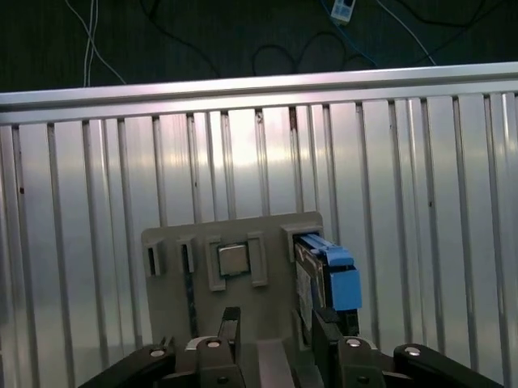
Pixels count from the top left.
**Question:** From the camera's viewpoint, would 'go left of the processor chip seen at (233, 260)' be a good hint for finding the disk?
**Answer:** no

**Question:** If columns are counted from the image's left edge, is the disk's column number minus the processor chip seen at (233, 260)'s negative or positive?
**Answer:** positive

